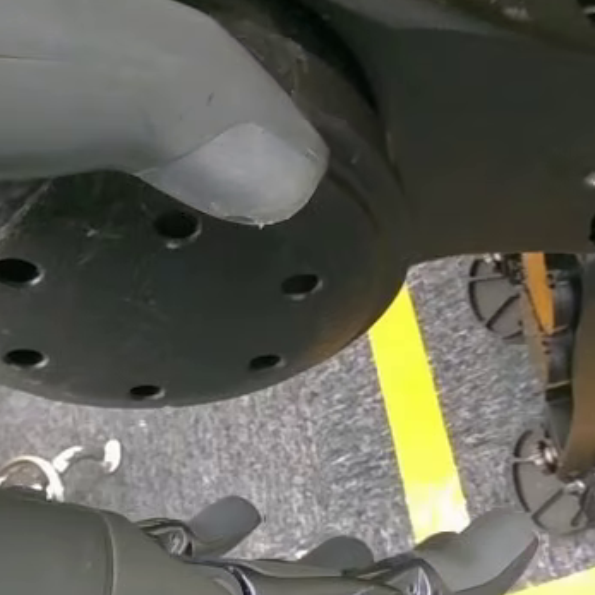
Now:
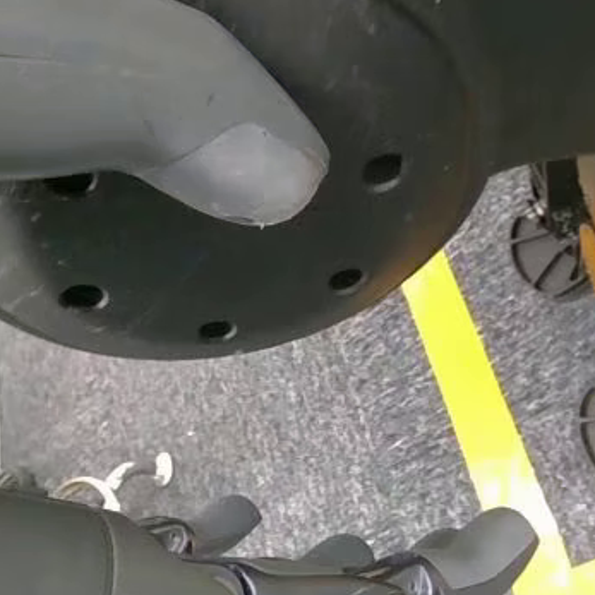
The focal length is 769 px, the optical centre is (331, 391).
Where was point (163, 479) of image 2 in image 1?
[110, 466]
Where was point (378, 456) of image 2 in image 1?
[320, 470]
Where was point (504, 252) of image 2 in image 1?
[462, 288]
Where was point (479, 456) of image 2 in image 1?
[416, 482]
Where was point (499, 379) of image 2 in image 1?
[443, 410]
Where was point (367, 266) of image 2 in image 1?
[287, 356]
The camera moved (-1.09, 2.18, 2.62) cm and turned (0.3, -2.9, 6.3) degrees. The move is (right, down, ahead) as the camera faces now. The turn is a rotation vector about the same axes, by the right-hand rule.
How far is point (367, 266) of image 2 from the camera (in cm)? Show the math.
In image 1: (287, 356)
Lens distortion: small
With the camera's turn undone = (287, 356) rotated by (-0.3, 2.9, -6.3) degrees = (323, 363)
Disparity in y = 363 - 266 = 97 px
Pixels from centre = 363 - 391 = -28 px
Depth = (focal length * move down - pixels from centre * move ahead) / disparity = (769 * 2.18 - (-28) * 2.62) / 97 = (1676.42 - (-73.36)) / 97 = 1749.78 / 97 = 18.0 cm
